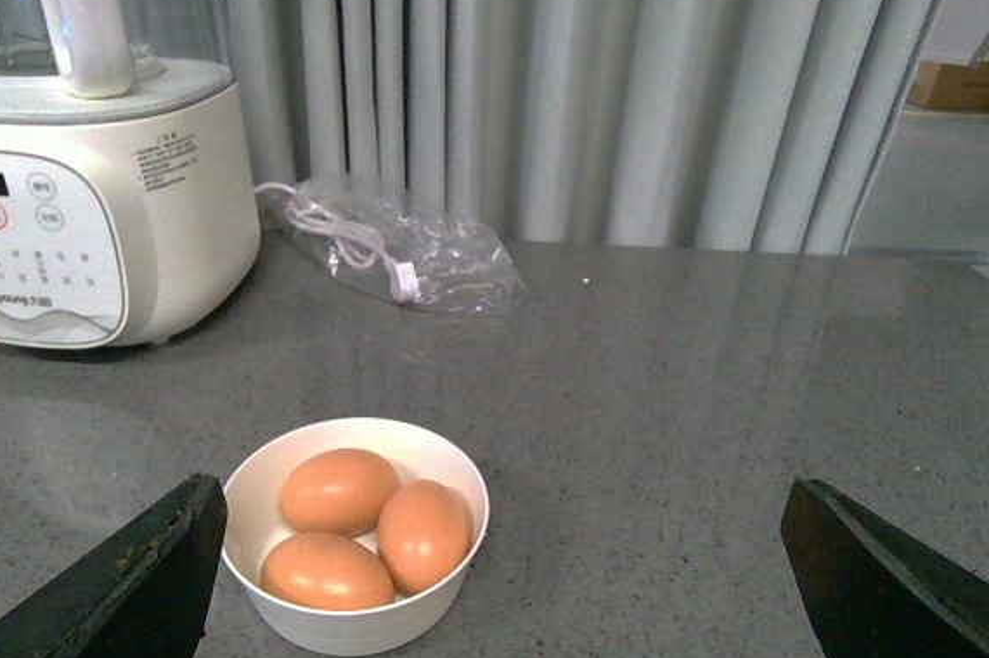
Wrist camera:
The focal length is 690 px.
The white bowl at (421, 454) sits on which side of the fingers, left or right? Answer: left
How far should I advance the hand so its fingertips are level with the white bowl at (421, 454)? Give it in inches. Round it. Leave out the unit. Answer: 8
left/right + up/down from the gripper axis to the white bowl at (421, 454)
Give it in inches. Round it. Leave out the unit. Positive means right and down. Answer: (-1, 6)
